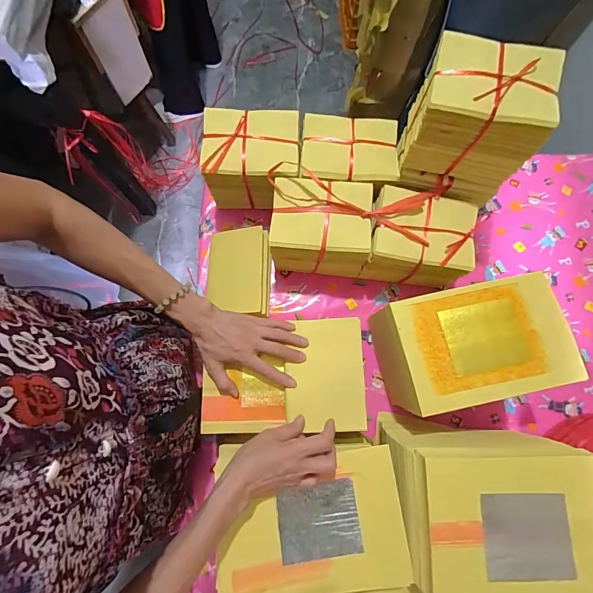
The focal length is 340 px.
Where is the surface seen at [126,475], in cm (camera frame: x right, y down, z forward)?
(-15.0, 15.7, 29.6)

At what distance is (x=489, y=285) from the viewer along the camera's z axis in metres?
0.489

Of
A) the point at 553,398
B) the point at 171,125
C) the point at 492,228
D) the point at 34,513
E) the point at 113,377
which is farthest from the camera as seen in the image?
the point at 171,125

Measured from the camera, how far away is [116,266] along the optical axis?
1.335 ft

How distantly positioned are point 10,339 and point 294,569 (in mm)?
431

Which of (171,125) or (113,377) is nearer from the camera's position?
(113,377)

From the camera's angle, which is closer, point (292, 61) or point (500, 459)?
point (500, 459)

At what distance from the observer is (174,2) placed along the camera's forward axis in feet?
4.641

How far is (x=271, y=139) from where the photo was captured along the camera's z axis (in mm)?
562

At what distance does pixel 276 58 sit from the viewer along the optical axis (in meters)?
1.607

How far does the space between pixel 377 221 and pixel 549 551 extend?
0.477 meters

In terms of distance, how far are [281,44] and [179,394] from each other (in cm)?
175.8

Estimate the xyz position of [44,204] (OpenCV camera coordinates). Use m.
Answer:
(-0.259, -0.095, 0.346)

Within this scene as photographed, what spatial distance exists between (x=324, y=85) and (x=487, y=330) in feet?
4.985

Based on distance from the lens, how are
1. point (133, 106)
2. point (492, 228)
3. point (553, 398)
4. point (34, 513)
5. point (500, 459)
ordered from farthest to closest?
1. point (133, 106)
2. point (492, 228)
3. point (553, 398)
4. point (500, 459)
5. point (34, 513)

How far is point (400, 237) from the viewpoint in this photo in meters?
0.543

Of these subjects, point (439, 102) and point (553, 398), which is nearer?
point (439, 102)

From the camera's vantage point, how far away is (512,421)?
61.1 centimetres

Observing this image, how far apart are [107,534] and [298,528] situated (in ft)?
0.869

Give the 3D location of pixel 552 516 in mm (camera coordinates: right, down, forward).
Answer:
(308, 265, 407)

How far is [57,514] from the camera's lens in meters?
0.218

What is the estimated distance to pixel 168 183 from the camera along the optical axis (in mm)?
1489

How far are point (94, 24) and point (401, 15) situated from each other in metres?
0.949
